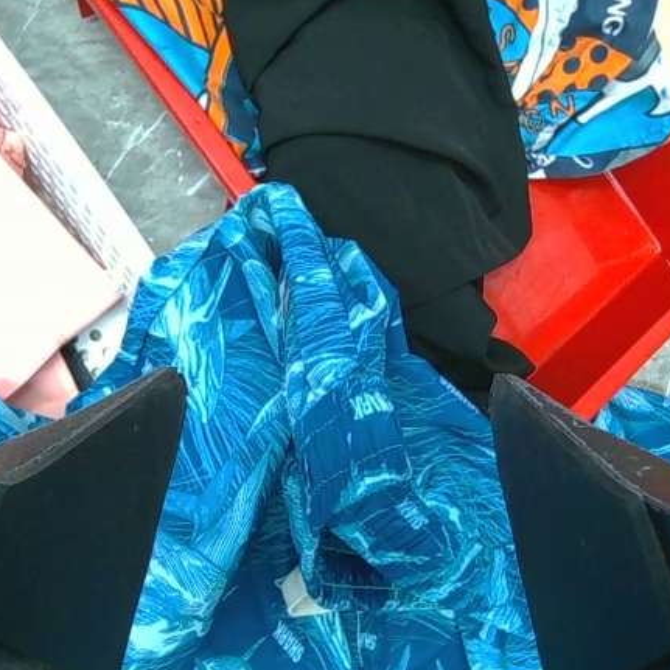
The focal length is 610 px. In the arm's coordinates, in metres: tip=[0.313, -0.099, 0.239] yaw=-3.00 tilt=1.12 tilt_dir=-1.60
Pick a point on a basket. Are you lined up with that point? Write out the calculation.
Basket: pixel (8, 109)
Where the gripper would land if it went straight down: (256, 409)
Error right in the image ≈ -0.119 m
Error up in the image ≈ 0.140 m
Image right, in the arm's axes = (cos(yaw), sin(yaw)) = (cos(-3.00), sin(-3.00)) = (-0.990, -0.141)
Image up, in the arm's axes = (-sin(yaw), cos(yaw)) = (0.141, -0.990)
Move = error right × image right + error up × image up = -0.119 × (-0.990, -0.141) + 0.140 × (0.141, -0.990) = (0.138, -0.122) m
Target = tip + move = (0.313, -0.099) + (0.138, -0.122) = (0.451, -0.221) m
Distance to move = √(0.138² + (-0.122)²) = 0.184 m
Lined up (within 0.02 m)? 0.184 ≥ 0.02, so no
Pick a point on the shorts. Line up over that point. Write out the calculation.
Shorts: pixel (319, 498)
Where the gripper would land if it went straight down: (256, 409)
Error right in the image ≈ 0.016 m
Error up in the image ≈ -0.034 m
Image right, in the arm's axes = (cos(yaw), sin(yaw)) = (cos(-3.00), sin(-3.00)) = (-0.990, -0.141)
Image up, in the arm's axes = (-sin(yaw), cos(yaw)) = (0.141, -0.990)
Move = error right × image right + error up × image up = 0.016 × (-0.990, -0.141) + (-0.034) × (0.141, -0.990) = (-0.021, 0.031) m
Target = tip + move = (0.313, -0.099) + (-0.021, 0.031) = (0.292, -0.068) m
Distance to move = √((-0.021)² + 0.031²) = 0.037 m
Already lined up (within 0.02 m)? 0.037 ≥ 0.02, so no
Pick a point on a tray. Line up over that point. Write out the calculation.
Tray: pixel (644, 247)
Where the gripper would land if it went straight down: (256, 409)
Error right in the image ≈ 0.307 m
Error up in the image ≈ 0.135 m
Image right, in the arm's axes = (cos(yaw), sin(yaw)) = (cos(-3.00), sin(-3.00)) = (-0.990, -0.141)
Image up, in the arm's axes = (-sin(yaw), cos(yaw)) = (0.141, -0.990)
Move = error right × image right + error up × image up = 0.307 × (-0.990, -0.141) + 0.135 × (0.141, -0.990) = (-0.285, -0.177) m
Target = tip + move = (0.313, -0.099) + (-0.285, -0.177) = (0.028, -0.276) m
Distance to move = √((-0.285)² + (-0.177)²) = 0.335 m
Already lined up (within 0.02 m)? 0.335 ≥ 0.02, so no
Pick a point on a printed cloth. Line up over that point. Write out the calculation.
Printed cloth: pixel (582, 45)
Where the gripper would land if it went straight down: (256, 409)
Error right in the image ≈ 0.210 m
Error up in the image ≈ 0.246 m
Image right, in the arm's axes = (cos(yaw), sin(yaw)) = (cos(-3.00), sin(-3.00)) = (-0.990, -0.141)
Image up, in the arm's axes = (-sin(yaw), cos(yaw)) = (0.141, -0.990)
Move = error right × image right + error up × image up = 0.210 × (-0.990, -0.141) + 0.246 × (0.141, -0.990) = (-0.173, -0.273) m
Target = tip + move = (0.313, -0.099) + (-0.173, -0.273) = (0.140, -0.372) m
Distance to move = √((-0.173)² + (-0.273)²) = 0.323 m
Already lined up (within 0.02 m)? 0.323 ≥ 0.02, so no
